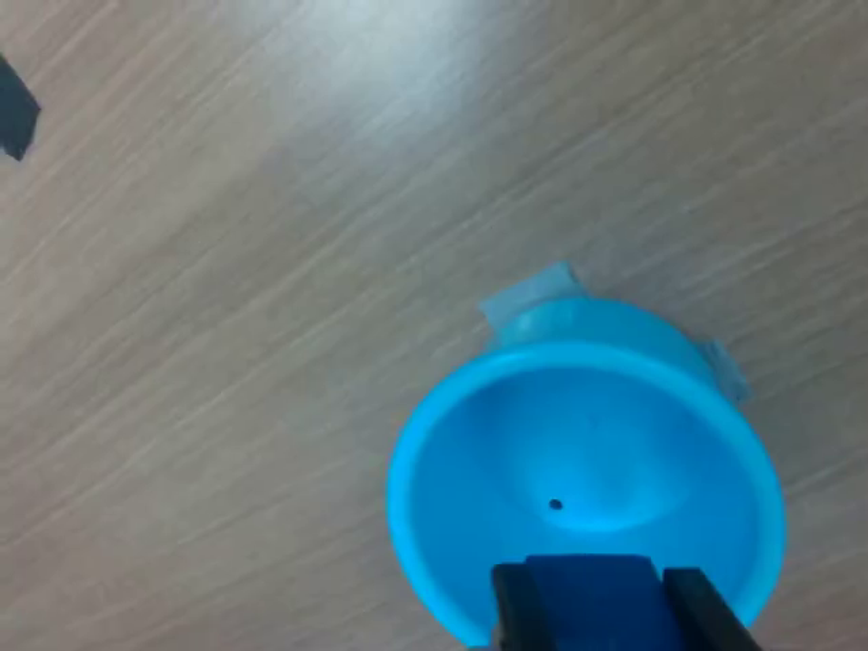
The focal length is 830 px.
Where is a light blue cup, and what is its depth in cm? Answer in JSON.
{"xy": [448, 468], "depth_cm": 25.7}
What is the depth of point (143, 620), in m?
0.357
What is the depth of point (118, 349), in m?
0.318
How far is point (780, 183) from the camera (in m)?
0.247
